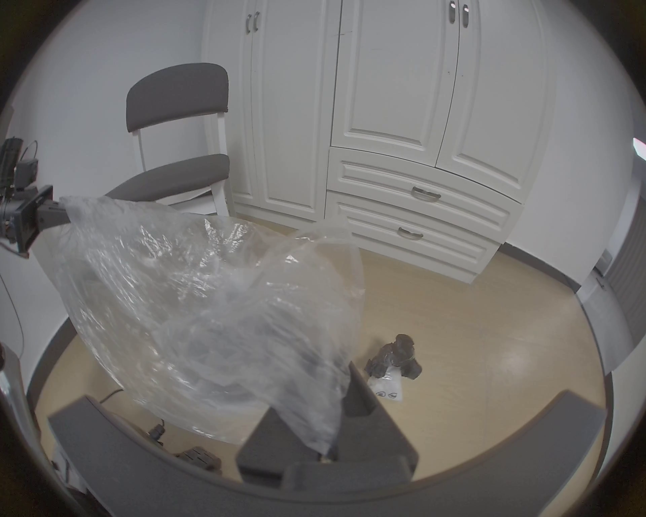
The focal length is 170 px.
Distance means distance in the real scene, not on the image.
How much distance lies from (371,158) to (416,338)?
65.1cm

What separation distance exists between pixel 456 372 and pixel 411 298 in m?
0.318

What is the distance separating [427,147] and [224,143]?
725mm

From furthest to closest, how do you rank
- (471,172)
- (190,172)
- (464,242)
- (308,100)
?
1. (464,242)
2. (308,100)
3. (471,172)
4. (190,172)

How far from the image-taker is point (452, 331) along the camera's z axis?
527mm

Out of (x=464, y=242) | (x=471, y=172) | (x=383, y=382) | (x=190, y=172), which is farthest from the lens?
(x=464, y=242)

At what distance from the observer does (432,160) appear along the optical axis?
0.500m

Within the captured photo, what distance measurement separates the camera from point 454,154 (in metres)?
0.454

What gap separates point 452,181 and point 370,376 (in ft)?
2.222

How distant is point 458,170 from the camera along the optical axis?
1.566 feet

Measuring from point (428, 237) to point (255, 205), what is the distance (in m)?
0.923

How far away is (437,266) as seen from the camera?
73.4 cm

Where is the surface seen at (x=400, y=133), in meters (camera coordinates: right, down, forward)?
(0.264, -0.433, 0.493)

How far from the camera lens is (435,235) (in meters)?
0.653

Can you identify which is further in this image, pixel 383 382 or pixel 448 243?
pixel 448 243

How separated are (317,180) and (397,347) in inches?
27.12

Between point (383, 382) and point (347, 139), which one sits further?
point (347, 139)

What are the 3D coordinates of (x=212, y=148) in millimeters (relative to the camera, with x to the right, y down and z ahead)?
(-660, -652, 816)

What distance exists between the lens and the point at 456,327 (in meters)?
0.537

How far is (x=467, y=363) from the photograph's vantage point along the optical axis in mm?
429

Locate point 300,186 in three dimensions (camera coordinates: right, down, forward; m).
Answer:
(-0.110, -0.337, 0.780)

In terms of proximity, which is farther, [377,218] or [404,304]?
[377,218]

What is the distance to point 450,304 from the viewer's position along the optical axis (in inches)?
24.45
